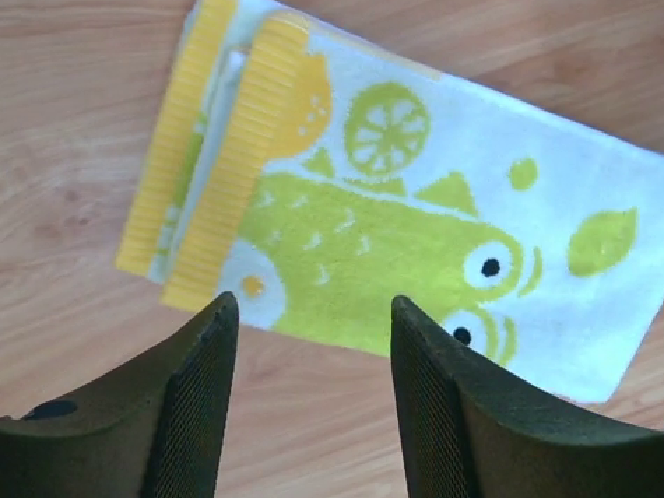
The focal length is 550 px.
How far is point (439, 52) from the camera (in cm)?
23.4
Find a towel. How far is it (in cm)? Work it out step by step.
Position in the image: (330, 176)
Edges: (356, 348), (462, 78)
Apparent size = sqrt((462 - 356)^2 + (348 - 78)^2) = 290 px
True size ≈ 12.2 cm
Depth = focal length * true size / apparent size = 550 * 12.2 / 290 = 23.1 cm
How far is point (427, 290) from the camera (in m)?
0.24
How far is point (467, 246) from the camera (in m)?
0.24
